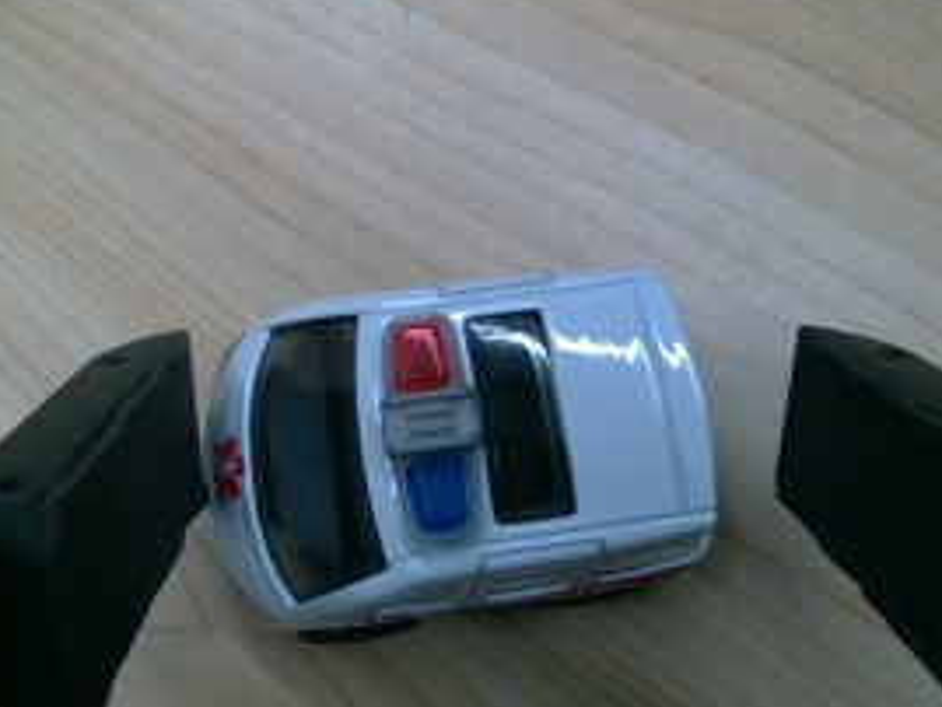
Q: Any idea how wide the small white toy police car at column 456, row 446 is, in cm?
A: 3.5 centimetres
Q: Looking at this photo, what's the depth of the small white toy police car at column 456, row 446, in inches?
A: 2.8 inches
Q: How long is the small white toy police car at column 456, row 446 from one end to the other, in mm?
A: 54 millimetres
